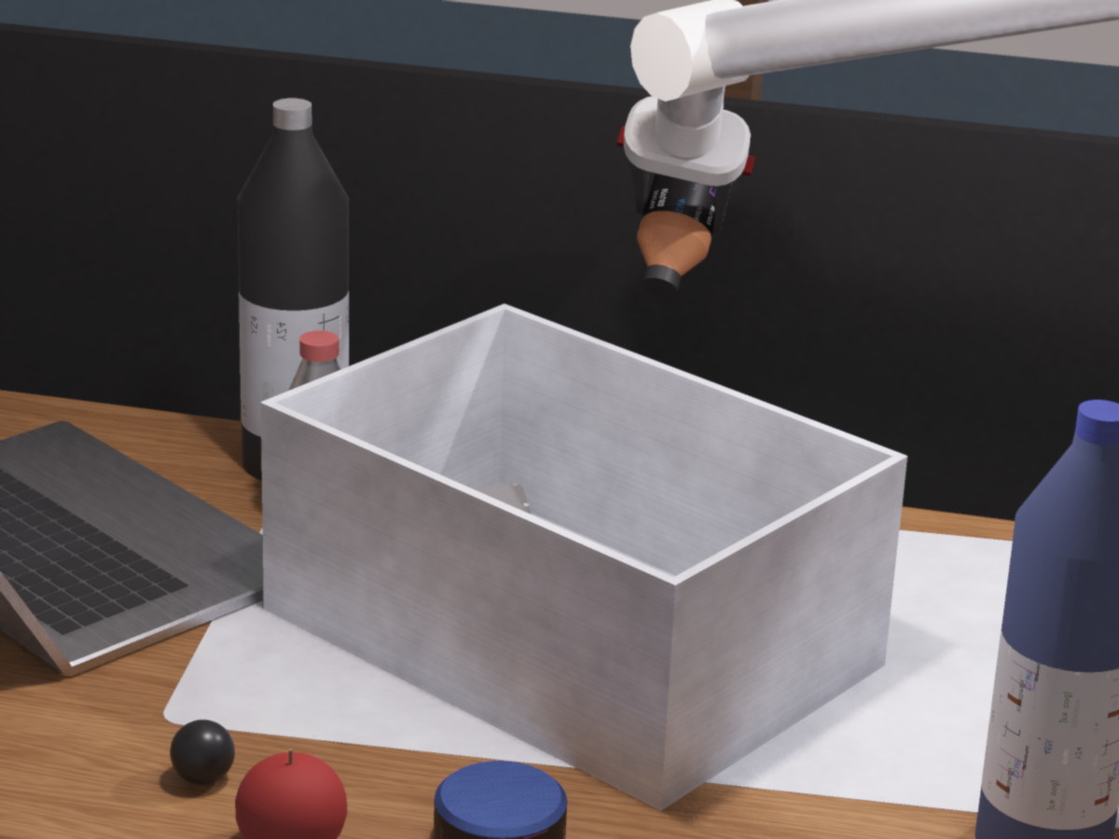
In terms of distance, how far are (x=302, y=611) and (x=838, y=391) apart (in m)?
0.644

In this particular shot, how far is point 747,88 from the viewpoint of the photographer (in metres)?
3.911

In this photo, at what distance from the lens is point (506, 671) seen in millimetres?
1739

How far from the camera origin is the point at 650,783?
1.678 meters

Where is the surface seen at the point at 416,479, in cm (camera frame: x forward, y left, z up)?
(174.1, 9.8, -4.1)

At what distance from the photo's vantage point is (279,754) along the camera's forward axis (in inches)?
63.44

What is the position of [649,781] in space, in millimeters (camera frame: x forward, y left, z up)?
(1678, -59, -238)

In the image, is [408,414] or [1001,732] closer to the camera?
[1001,732]

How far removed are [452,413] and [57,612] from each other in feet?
1.127

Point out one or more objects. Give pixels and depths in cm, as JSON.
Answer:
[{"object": "bottle", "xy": [287, 265], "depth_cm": 200.1}, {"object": "can", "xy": [500, 804], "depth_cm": 161.9}]

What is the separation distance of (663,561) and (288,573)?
296 millimetres

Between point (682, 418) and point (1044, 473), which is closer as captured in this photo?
point (682, 418)

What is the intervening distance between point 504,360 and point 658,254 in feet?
0.591

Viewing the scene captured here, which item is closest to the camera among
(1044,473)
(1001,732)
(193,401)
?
(1001,732)

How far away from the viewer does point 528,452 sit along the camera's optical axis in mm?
2031

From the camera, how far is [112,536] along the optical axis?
1969 mm

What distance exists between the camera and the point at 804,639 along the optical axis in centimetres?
175.6

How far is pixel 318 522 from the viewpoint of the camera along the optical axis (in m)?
1.826
